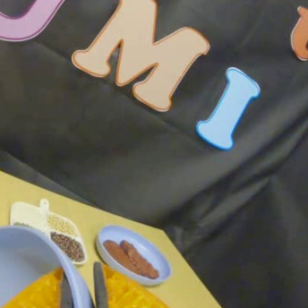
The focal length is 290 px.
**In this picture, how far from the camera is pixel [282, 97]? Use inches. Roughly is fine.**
46 in

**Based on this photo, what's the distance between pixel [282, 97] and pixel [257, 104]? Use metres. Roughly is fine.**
0.17 m

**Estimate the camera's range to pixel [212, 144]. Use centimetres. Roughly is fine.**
107 cm

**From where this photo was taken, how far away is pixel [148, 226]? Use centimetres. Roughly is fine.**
93 cm

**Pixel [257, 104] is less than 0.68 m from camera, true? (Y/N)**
N

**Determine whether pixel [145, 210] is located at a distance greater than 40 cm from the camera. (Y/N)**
Y

